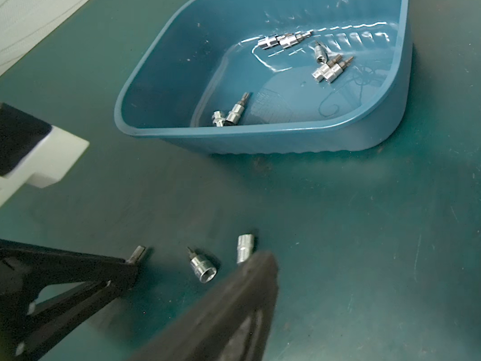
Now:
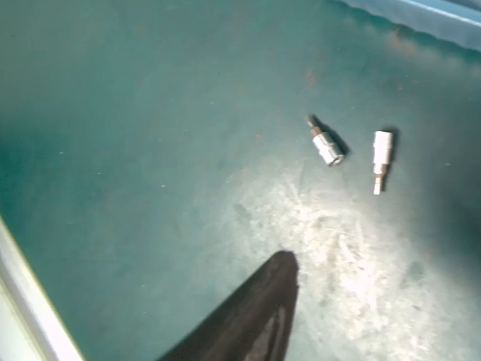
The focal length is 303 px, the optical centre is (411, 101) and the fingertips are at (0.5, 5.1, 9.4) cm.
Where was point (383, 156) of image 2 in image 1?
[245, 255]
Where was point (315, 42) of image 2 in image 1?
[200, 192]
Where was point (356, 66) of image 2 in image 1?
[231, 197]
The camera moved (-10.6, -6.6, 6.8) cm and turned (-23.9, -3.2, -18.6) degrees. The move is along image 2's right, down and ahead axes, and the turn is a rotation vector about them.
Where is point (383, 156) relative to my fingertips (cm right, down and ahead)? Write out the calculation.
Same point in image 1: (245, 255)
Lens distortion: small
Corrected for the turn = (245, 255) rotated by (23.9, 3.2, 18.6) degrees = (261, 67)
Shift in x = 261 - 383 = -122 px
Pixels from centre = 261 - 411 = -150 px
Depth = (focal length · move right - pixels from centre · move ahead) / shift = (303 · (-10.6) - (-150) · 6.8) / (-122) = (-3211.8 - (-1020)) / (-122) = -2191.8 / (-122) = 18.0 cm
Right of the camera ≈ -1.7 cm
Down from the camera ≈ 3.1 cm
Offset = (right, down, depth) - fingertips = (-1.7, 3.1, 18.0) - (0.5, 5.1, 9.4) = (-2.2, -2.0, 8.6) cm
Between the fingers? no
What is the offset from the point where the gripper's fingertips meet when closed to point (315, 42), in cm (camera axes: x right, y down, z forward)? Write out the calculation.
Same point in image 1: (200, 192)
Lens distortion: small
Corrected for the turn = (200, 192) rotated by (23.9, 3.2, 18.6) degrees = (225, -3)
Shift in x = 225 - 315 = -90 px
Pixels from centre = 225 - 411 = -186 px
Depth = (focal length · move right - pixels from centre · move ahead) / shift = (303 · (-10.6) - (-186) · 6.8) / (-90) = (-3211.8 - (-1264.8)) / (-90) = -1947 / (-90) = 21.6 cm
Right of the camera ≈ -6.9 cm
Down from the camera ≈ -3.9 cm
Offset = (right, down, depth) - fingertips = (-6.9, -3.9, 21.6) - (0.5, 5.1, 9.4) = (-7.4, -9.0, 12.2) cm
Between the fingers? no
